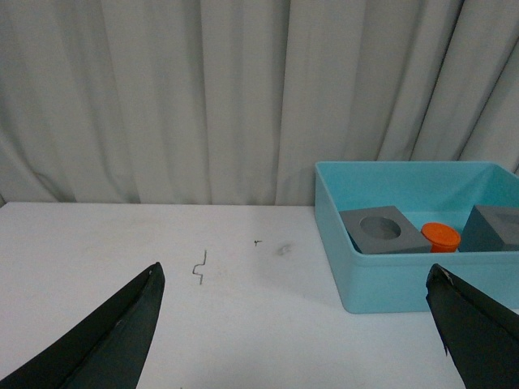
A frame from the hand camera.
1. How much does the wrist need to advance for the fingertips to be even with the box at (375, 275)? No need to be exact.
19 cm in the pointing direction.
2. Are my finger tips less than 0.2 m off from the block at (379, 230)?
no
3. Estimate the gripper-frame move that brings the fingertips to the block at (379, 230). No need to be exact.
Go 15 cm to the right, 18 cm down and 27 cm forward.
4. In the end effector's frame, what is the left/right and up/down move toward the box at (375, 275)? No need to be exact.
The sideways and vertical offset from the gripper's axis to the box at (375, 275) is 12 cm to the right and 18 cm down.
